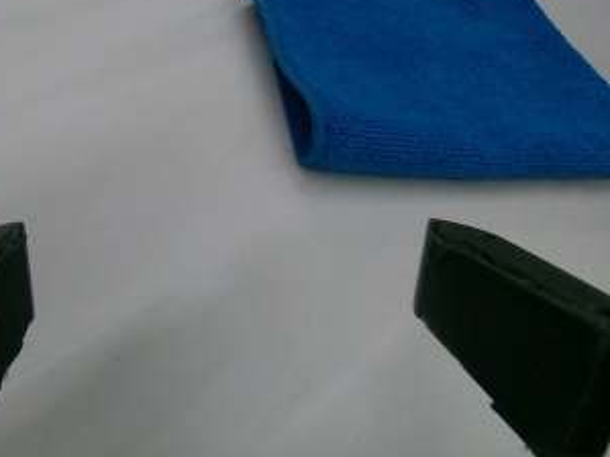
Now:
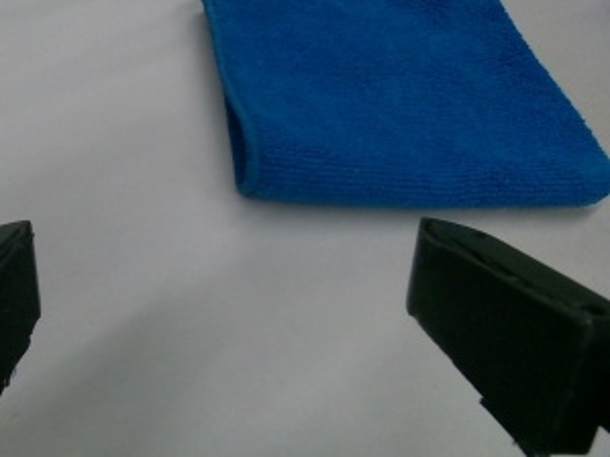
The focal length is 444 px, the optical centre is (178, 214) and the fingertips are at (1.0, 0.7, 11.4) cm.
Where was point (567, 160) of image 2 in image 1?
[606, 133]
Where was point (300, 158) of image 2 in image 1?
[363, 127]
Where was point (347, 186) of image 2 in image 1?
[405, 155]
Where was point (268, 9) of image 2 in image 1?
[313, 0]
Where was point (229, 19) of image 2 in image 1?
[279, 8]
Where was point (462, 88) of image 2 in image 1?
[500, 71]
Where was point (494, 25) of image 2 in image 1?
[526, 14]
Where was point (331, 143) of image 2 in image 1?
[388, 116]
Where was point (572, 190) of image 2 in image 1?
out of view
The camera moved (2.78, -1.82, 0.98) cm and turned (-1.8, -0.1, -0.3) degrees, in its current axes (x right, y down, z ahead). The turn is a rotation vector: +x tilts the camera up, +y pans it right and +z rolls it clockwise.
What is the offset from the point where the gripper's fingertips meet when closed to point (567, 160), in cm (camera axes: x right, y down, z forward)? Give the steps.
Same point in image 1: (606, 133)
Lens distortion: small
With the camera's turn undone = (606, 133) rotated by (1.8, 0.1, 0.3) degrees = (611, 121)
Parallax in x = 611 - 567 = 44 px
Pixels from centre = 611 - 178 = 433 px
Depth = (focal length · move right - pixels from centre · move ahead) / parallax = (444 · 2.78 - 433 · 0.98) / 44 = (1234.32 - 424.34) / 44 = 809.98 / 44 = 18.4 cm
Right of the camera ≈ 16.3 cm
Down from the camera ≈ -2.3 cm
Offset = (right, down, depth) - fingertips = (16.3, -2.3, 18.4) - (1.0, 0.7, 11.4) = (15.3, -3.0, 7.0) cm
Between the fingers? no
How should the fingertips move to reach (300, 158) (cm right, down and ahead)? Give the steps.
Same point in image 1: (363, 127)
Lens distortion: small
With the camera's turn undone = (363, 127) rotated by (1.8, 0.1, 0.3) degrees = (366, 113)
Parallax in x = 366 - 300 = 66 px
Pixels from centre = 366 - 178 = 188 px
Depth = (focal length · move right - pixels from centre · move ahead) / parallax = (444 · 2.78 - 188 · 0.98) / 66 = (1234.32 - 184.24) / 66 = 1050.08 / 66 = 15.9 cm
Right of the camera = (x - centre x) · depth / focal length = (300 - 178) · 15.9 / 444 = 4.4 cm
Down from the camera = (y - centre y) · depth / focal length = (158 - 214) · 15.9 / 444 = -2.0 cm
Offset = (right, down, depth) - fingertips = (4.4, -2.0, 15.9) - (1.0, 0.7, 11.4) = (3.4, -2.7, 4.5) cm
Between the fingers? no
